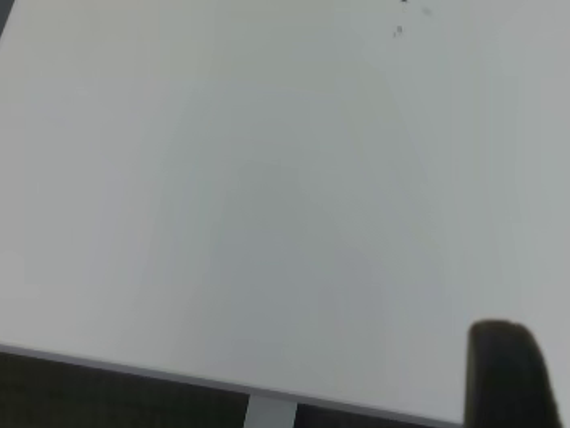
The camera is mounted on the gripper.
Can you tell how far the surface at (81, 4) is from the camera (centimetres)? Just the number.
57.0

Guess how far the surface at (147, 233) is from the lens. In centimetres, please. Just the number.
51.2

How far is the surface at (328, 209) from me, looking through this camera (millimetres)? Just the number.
511

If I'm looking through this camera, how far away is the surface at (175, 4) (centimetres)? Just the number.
56.7

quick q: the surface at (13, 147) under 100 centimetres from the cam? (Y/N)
Y

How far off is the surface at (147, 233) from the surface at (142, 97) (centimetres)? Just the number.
8.0

